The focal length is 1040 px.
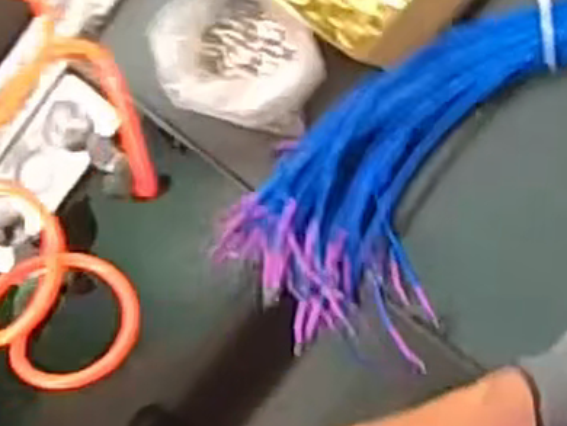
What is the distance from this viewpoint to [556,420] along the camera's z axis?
0.563 meters

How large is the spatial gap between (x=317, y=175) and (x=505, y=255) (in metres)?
0.145

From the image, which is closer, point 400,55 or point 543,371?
point 543,371

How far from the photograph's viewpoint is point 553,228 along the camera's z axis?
28.14 inches

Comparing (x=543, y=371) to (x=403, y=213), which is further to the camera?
(x=403, y=213)

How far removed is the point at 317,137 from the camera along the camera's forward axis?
71.2cm

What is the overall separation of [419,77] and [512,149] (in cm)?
8.6

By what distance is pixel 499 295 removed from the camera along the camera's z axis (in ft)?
2.372

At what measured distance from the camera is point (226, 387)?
156.1 cm

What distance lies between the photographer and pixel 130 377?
150.7cm

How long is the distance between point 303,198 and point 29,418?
86.4 centimetres

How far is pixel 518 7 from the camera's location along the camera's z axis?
69.9 centimetres

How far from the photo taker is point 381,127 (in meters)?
0.703

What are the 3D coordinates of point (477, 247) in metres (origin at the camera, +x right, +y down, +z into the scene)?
(0.137, 0.025, 0.728)

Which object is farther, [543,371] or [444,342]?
[444,342]

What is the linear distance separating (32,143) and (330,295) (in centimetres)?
25.9

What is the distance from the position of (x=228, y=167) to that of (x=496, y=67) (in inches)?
8.13

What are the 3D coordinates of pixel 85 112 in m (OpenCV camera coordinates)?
(-0.147, -0.074, 0.795)

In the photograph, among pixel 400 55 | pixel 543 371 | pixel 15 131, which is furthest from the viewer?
pixel 15 131

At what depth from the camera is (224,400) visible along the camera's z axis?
5.121 ft

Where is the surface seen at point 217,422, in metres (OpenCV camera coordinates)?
(-0.098, 0.313, 1.562)

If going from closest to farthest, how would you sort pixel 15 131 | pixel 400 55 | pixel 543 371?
pixel 543 371
pixel 400 55
pixel 15 131
